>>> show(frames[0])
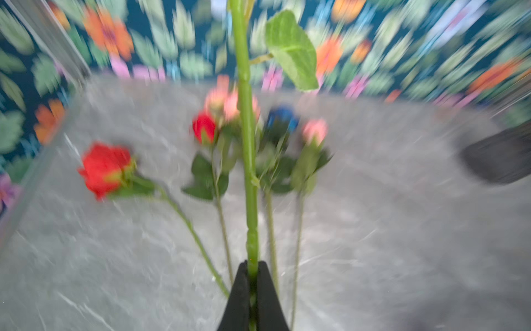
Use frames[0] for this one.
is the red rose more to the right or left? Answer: left
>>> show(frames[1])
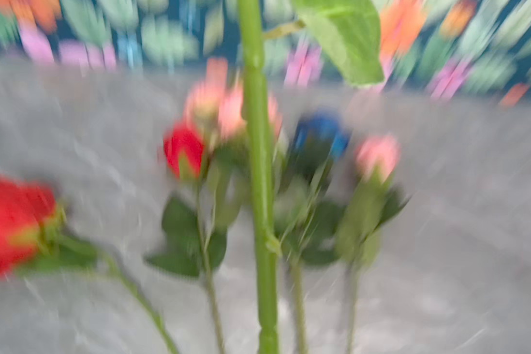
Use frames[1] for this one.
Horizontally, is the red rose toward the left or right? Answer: left
